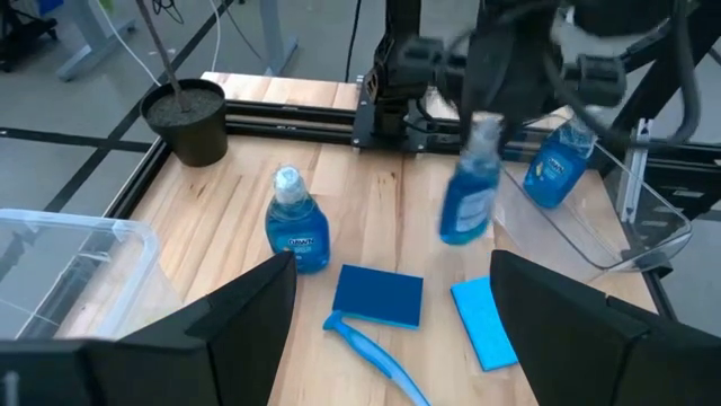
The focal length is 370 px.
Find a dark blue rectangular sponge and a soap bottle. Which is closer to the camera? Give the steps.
Dark blue rectangular sponge: at (379, 294), depth ~ 44.6 cm
Soap bottle: at (557, 168), depth ~ 50.6 cm
Depths: 44.6 < 50.6
Closer: dark blue rectangular sponge
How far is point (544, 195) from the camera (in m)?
0.541
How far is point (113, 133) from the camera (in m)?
1.913
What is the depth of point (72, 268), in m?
0.403
